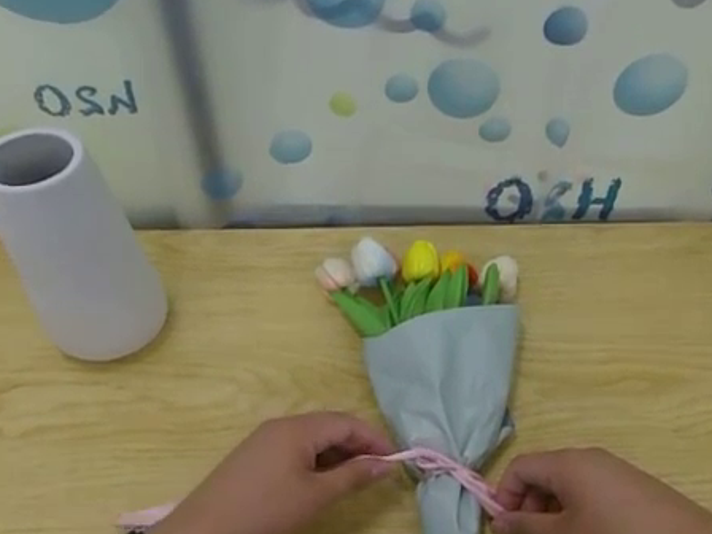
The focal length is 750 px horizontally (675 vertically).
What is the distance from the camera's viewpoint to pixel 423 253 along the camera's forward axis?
648mm

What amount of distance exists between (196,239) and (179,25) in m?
0.226

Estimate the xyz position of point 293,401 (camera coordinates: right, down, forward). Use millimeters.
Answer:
(-48, 114, 576)

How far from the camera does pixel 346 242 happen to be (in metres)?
0.693

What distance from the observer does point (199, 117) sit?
2.043ft

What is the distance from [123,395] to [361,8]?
14.72 inches

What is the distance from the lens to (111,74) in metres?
0.589

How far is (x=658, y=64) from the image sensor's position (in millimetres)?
595

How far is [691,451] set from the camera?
1.787 ft

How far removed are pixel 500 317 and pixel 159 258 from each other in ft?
1.045

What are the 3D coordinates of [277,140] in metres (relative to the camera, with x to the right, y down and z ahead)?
(-0.068, -0.123, 0.664)

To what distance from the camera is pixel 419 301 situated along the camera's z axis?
61.7 centimetres

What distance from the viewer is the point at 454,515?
18.85 inches

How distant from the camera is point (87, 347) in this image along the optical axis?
587mm

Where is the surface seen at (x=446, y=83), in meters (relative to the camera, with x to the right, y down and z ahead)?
(0.074, -0.167, 0.618)
